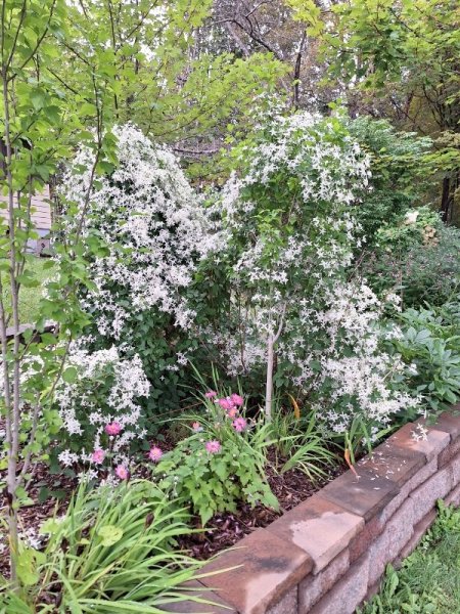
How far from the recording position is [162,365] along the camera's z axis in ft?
8.34

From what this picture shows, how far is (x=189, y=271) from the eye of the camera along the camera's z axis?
8.86 feet

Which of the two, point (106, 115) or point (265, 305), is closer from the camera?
point (106, 115)

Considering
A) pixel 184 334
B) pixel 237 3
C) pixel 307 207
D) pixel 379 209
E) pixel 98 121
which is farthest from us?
pixel 237 3

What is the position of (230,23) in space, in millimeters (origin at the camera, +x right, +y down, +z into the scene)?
(12, -6898, 10617)

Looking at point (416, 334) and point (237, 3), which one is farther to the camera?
point (237, 3)

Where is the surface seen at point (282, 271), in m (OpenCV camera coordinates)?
(0.27, -0.18, 2.28)

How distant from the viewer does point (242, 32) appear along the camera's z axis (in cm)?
1138

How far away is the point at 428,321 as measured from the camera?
3551 millimetres

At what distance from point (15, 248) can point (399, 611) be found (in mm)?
2071

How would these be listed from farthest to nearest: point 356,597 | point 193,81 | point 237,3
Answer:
1. point 237,3
2. point 193,81
3. point 356,597

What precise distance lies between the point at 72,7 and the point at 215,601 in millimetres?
3443

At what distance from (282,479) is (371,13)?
3.08 metres

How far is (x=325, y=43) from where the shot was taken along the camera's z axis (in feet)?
11.5

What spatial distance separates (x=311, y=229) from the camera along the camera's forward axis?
2.38 m

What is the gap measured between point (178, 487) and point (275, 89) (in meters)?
2.22

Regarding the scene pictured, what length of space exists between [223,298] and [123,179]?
956mm

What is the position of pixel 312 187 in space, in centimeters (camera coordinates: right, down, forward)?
(42, -61, 223)

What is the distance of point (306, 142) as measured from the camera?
223 cm

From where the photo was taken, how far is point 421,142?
6574 mm

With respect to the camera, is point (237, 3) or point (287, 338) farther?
point (237, 3)

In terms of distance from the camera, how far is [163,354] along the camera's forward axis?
259cm

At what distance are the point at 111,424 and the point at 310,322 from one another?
1.17 metres
